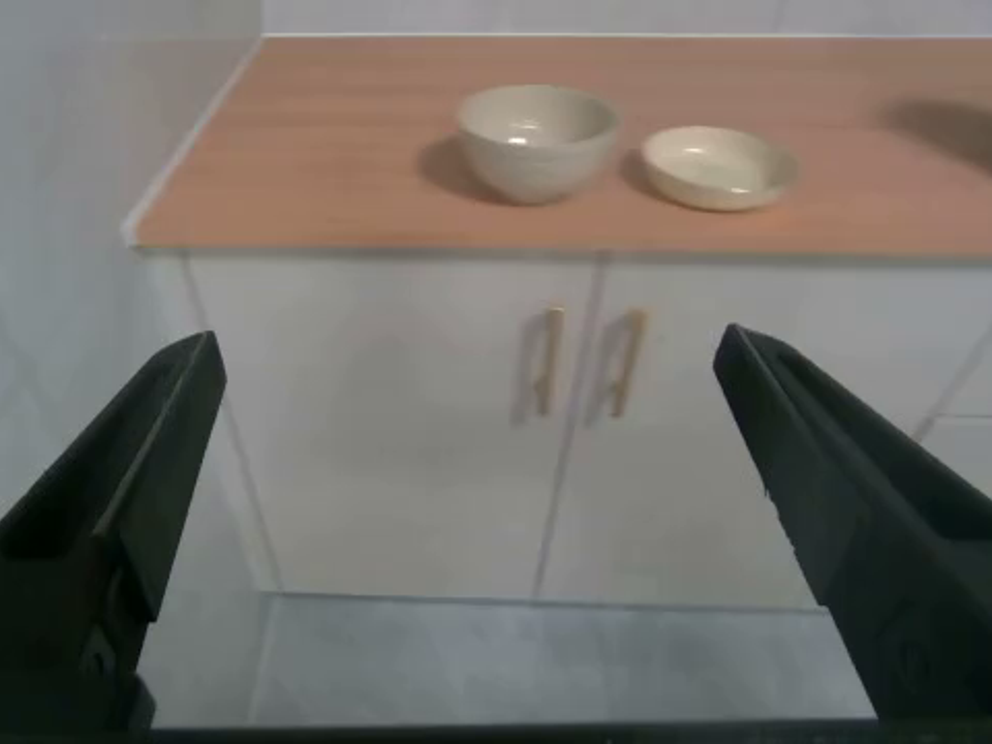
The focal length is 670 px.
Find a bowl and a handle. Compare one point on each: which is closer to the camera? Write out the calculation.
Bowl: at (534, 158), depth ≈ 54.7 cm
Handle: at (621, 385), depth ≈ 70.1 cm
Depths: 54.7 < 70.1
Closer to the camera: bowl
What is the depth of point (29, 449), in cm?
46.4
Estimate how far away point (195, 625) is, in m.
0.78
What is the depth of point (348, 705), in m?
1.03
